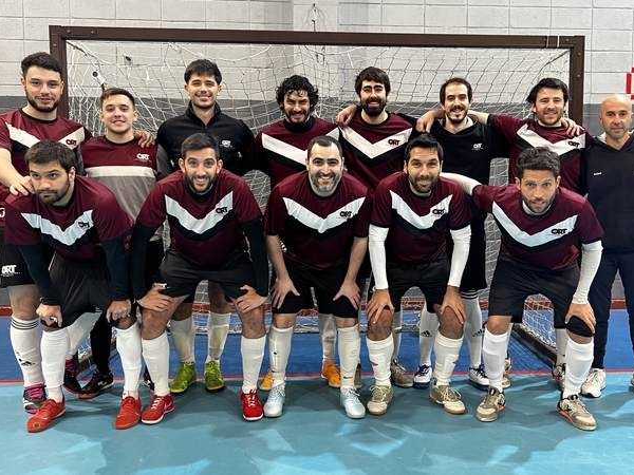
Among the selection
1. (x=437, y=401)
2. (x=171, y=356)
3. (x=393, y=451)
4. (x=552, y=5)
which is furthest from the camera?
(x=552, y=5)

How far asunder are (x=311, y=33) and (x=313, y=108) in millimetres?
626

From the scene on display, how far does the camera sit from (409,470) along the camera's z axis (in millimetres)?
2499

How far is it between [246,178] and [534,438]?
3.70 meters

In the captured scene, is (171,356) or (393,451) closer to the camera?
(393,451)

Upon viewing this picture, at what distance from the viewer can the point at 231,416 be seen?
3.17 meters

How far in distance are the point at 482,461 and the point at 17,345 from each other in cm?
277

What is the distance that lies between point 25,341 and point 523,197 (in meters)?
3.09

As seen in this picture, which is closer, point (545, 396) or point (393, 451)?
point (393, 451)

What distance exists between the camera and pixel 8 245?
330 cm

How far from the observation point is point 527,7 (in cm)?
569

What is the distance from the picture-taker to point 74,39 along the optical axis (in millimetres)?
3896

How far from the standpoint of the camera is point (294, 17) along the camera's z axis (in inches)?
216

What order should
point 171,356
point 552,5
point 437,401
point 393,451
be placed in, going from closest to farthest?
point 393,451 → point 437,401 → point 171,356 → point 552,5

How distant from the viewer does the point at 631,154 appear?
3.34 metres

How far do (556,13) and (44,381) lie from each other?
594 cm

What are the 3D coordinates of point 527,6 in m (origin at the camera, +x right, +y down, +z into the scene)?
(2.32, -2.54, 5.69)

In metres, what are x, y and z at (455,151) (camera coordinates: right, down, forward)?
(0.94, -0.58, 3.52)

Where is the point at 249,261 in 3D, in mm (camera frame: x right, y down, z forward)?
(-406, 145, 3276)

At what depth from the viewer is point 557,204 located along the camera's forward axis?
116 inches

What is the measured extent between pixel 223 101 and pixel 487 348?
381 cm

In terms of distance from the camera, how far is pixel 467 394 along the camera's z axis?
11.2ft
